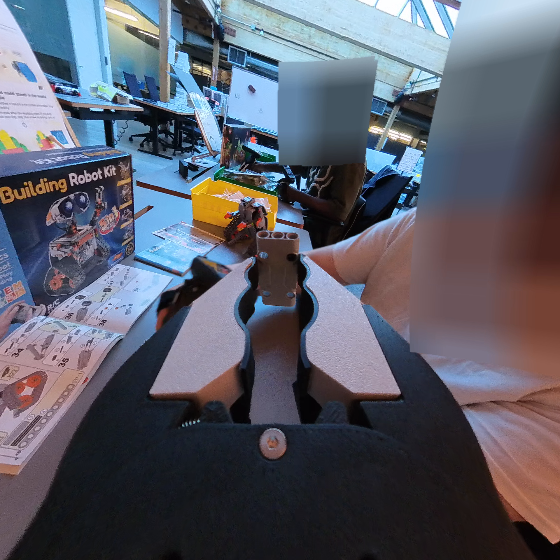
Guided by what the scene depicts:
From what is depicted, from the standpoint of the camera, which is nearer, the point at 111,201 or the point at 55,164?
the point at 55,164

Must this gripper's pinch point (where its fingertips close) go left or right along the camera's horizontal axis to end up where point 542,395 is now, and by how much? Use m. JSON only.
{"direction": "right", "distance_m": 0.248}

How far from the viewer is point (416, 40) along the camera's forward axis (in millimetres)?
4811

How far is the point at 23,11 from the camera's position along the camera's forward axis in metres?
3.579

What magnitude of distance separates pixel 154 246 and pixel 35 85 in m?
0.341

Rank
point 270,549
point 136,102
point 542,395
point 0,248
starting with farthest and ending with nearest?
point 136,102 → point 0,248 → point 542,395 → point 270,549

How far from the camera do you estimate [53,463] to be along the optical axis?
0.250m

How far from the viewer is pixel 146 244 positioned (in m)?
0.621

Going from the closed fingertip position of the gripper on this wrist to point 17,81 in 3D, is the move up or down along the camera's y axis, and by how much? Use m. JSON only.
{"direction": "up", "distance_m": 0.309}

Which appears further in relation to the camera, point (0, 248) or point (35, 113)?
point (35, 113)

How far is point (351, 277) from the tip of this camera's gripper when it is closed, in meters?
0.430

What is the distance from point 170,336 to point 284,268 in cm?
7.1

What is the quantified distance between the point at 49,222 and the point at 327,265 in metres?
0.502

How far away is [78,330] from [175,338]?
0.390m

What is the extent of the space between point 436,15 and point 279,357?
807.0 cm

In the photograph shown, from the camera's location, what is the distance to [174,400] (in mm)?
63

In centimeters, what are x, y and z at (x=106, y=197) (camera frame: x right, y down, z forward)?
(-31.6, -15.0, 42.8)

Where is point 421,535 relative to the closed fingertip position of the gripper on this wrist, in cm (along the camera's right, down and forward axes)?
(2.4, 5.6, -11.4)

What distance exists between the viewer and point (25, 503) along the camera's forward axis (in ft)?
0.732

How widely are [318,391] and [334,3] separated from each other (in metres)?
7.425

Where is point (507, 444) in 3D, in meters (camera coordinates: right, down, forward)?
(0.217, 0.158, 0.225)

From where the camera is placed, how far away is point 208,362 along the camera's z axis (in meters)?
0.072

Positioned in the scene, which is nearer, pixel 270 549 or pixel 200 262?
pixel 270 549

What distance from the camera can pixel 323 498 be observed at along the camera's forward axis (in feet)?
0.140

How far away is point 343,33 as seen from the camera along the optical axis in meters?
4.966

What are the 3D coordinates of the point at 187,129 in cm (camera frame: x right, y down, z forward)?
(-167.9, -271.2, 424.6)

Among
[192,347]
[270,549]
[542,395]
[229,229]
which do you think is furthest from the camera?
[229,229]
